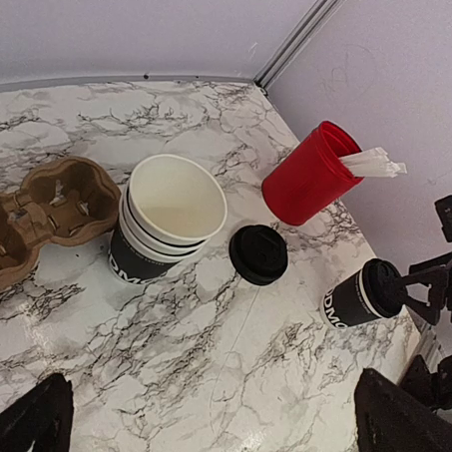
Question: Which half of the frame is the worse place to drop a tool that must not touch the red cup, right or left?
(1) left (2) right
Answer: 2

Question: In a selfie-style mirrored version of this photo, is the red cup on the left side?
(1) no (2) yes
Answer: 2

